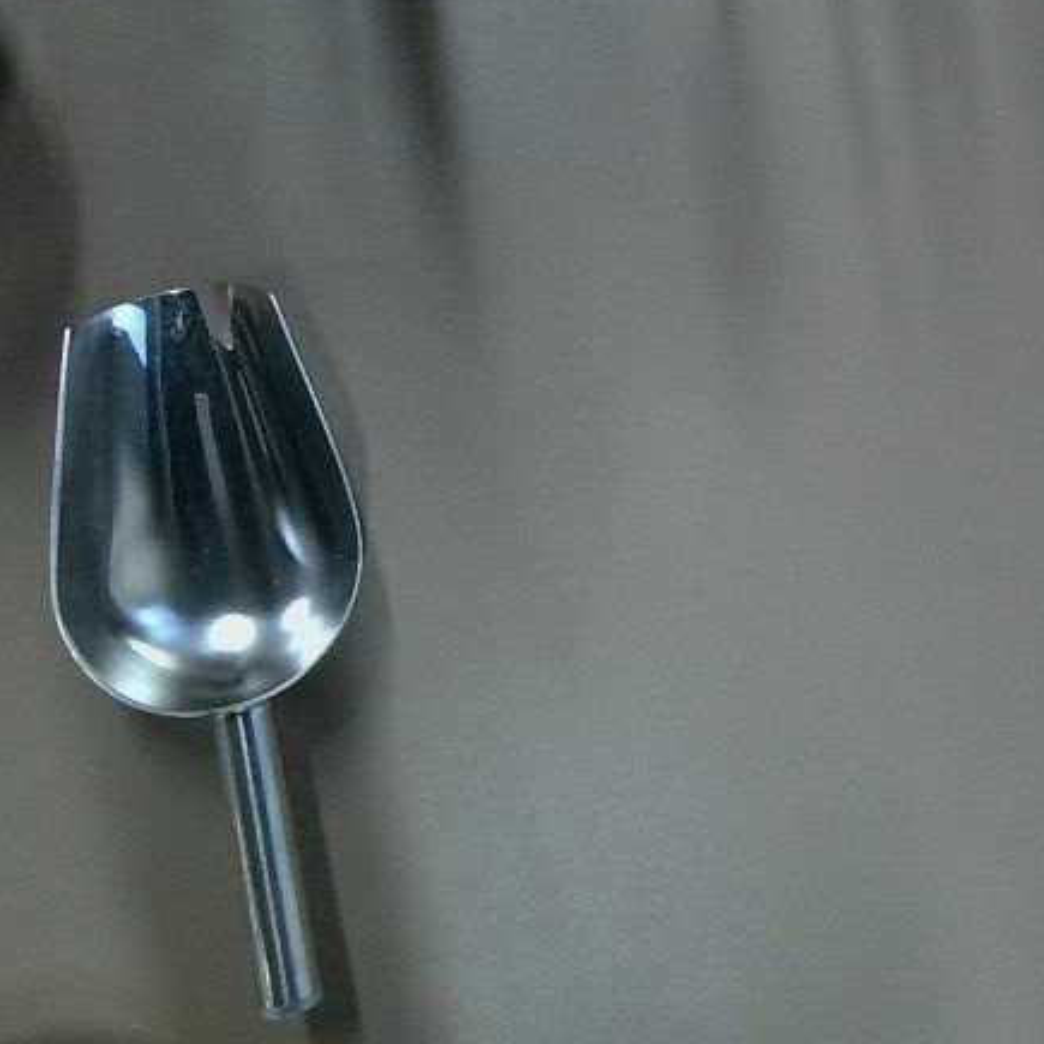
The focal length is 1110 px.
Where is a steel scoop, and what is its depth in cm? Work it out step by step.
Pixel: (205, 517)
Edges: (73, 651), (325, 651)
Span in the image = 325 - 73 = 252 px
Real span ≈ 7.7 cm
Distance = focal length * real span / span in the image = 1110 * 7.7 / 252 = 33.9 cm
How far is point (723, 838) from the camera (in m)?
0.414
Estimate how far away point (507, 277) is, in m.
0.407
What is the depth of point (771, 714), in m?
0.416
